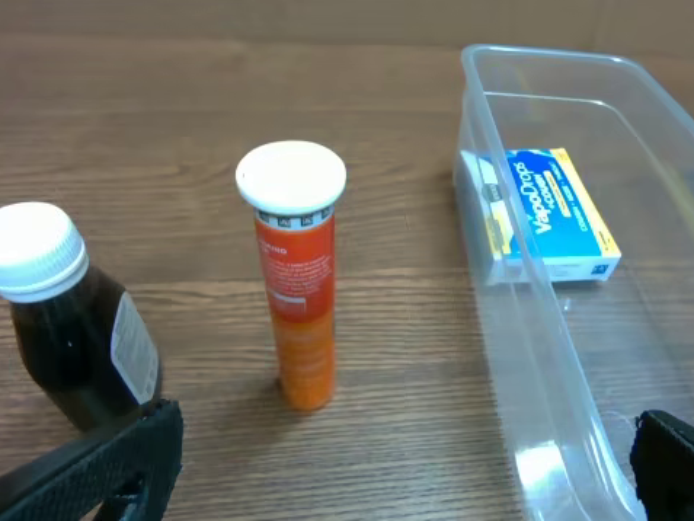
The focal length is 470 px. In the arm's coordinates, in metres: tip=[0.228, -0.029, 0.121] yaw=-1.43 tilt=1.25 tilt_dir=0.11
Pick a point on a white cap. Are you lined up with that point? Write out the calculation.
White cap: pixel (24, 243)
Where the gripper would land if lowered straight down: below the image
Offset right in the image ~ -0.119 m
Offset up in the image ~ 0.065 m
Image right, in the arm's axes = (cos(yaw), sin(yaw)) = (cos(-1.43), sin(-1.43)) = (0.140, -0.990)
Image up, in the arm's axes = (-sin(yaw), cos(yaw)) = (0.990, 0.140)
Move = offset right * image right + offset up * image up = -0.119 * (0.140, -0.990) + 0.065 * (0.990, 0.140) = (0.048, 0.127) m
Goal = tip + move = (0.228, -0.029) + (0.048, 0.127) = (0.276, 0.098) m
Distance to move = sqrt(0.048**2 + 0.127**2) = 0.136 m
Lined up (within 0.02 m)? 0.136 >= 0.02, so no
